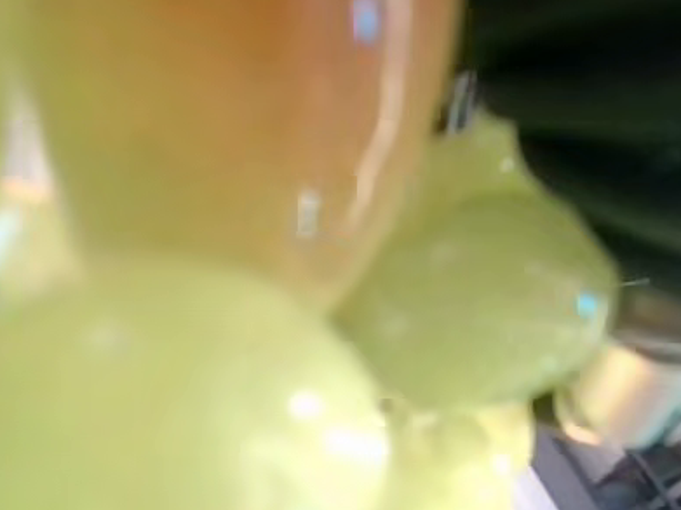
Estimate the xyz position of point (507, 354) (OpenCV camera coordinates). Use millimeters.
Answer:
(22, 13, 70)

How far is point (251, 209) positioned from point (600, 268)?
43mm

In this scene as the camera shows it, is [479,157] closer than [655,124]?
No

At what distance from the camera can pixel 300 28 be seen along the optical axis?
0.219 feet

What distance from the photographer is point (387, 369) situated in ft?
0.24

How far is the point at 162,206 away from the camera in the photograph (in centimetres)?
6.7

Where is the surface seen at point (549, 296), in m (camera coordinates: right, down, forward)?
(0.026, 0.005, 0.068)

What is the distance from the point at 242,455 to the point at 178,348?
15 mm

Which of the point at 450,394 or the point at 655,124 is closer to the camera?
the point at 655,124

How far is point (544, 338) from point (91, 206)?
0.06 meters

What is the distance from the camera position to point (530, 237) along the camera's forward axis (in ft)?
0.23

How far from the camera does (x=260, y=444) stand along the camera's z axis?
6.5 cm

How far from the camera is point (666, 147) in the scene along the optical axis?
0.177ft

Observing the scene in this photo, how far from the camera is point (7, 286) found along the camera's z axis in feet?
0.21

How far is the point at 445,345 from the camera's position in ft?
0.24

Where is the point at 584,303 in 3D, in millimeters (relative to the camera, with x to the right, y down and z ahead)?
(30, 6, 66)

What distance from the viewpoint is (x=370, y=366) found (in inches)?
2.93

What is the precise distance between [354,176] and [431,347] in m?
0.02

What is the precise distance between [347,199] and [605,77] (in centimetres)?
3.1

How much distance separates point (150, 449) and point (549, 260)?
5.4 cm
